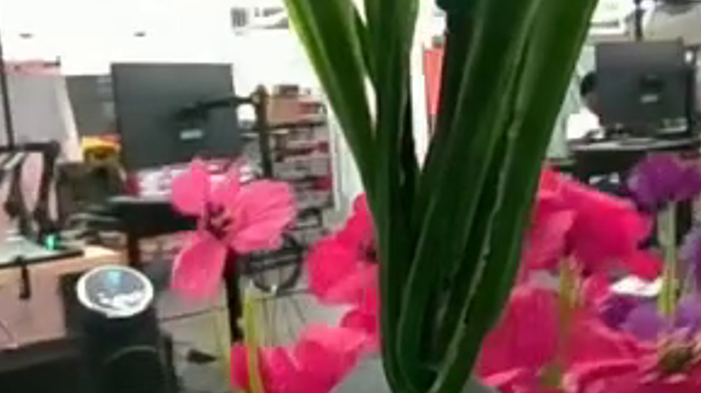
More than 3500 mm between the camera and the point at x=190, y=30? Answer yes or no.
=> yes
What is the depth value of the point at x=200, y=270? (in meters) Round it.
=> about 0.17 m
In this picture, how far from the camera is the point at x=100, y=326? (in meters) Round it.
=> about 1.19 m
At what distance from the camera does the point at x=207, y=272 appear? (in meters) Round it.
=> about 0.17 m
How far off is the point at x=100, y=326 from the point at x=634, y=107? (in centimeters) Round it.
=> about 340 cm
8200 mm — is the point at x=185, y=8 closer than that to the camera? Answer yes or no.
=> yes
